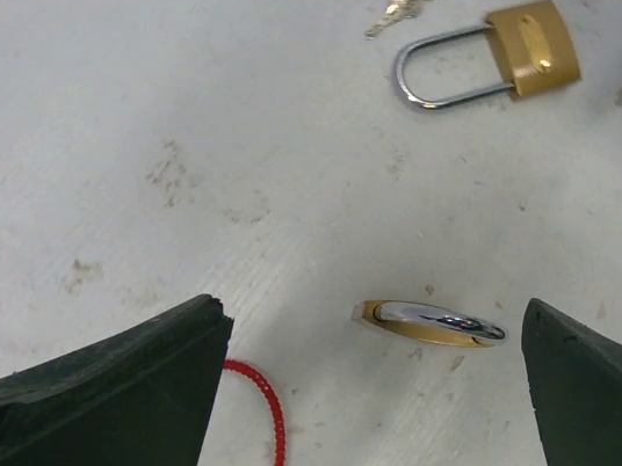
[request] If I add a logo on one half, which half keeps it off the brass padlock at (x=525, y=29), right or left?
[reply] Left.
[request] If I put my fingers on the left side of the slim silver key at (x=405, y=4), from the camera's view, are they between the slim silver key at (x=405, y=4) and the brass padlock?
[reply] No.
